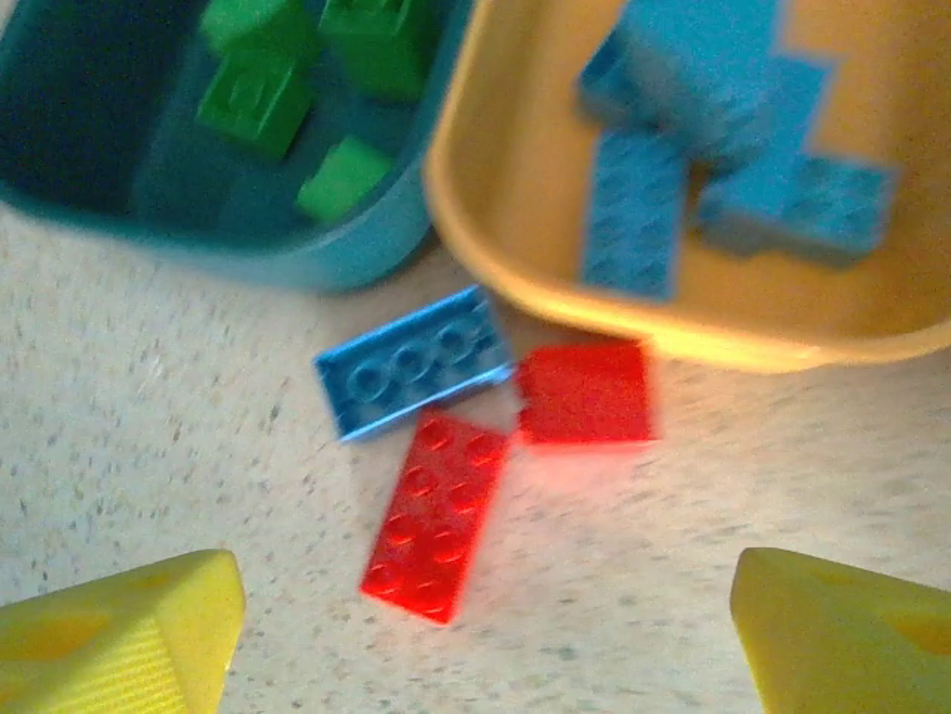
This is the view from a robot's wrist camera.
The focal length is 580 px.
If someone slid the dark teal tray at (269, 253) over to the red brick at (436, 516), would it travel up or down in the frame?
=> down
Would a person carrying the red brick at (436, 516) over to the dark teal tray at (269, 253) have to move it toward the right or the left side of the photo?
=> left
